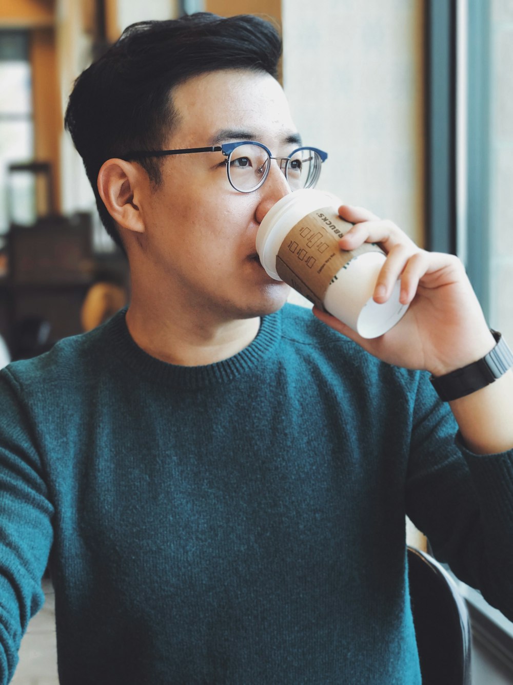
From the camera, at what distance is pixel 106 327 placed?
45.2 inches

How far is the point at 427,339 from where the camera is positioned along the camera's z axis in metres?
0.90

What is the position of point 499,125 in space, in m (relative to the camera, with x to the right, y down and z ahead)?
(0.53, -0.47, 1.56)

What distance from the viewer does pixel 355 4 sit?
156cm

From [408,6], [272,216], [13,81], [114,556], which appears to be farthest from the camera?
[13,81]

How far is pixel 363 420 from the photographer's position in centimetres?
104

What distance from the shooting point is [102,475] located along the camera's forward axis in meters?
1.01

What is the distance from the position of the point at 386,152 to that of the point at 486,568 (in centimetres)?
99

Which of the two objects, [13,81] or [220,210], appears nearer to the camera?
[220,210]

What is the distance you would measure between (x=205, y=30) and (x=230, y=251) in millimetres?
335

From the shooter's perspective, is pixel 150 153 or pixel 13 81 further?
pixel 13 81

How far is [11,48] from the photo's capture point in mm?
10367

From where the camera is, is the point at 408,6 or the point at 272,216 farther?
the point at 408,6

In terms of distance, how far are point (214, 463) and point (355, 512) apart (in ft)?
0.70

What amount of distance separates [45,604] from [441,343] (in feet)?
2.17

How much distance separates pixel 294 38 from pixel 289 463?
0.96m

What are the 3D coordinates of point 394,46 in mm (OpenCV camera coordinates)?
(307, -655, 1593)

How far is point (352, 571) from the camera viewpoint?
3.31 feet

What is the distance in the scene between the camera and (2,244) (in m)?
9.48

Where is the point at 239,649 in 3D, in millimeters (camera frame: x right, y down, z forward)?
(-23, 414, 969)

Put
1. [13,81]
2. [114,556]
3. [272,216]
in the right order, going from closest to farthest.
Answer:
[272,216]
[114,556]
[13,81]

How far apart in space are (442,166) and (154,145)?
0.81 m

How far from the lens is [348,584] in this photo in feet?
3.30
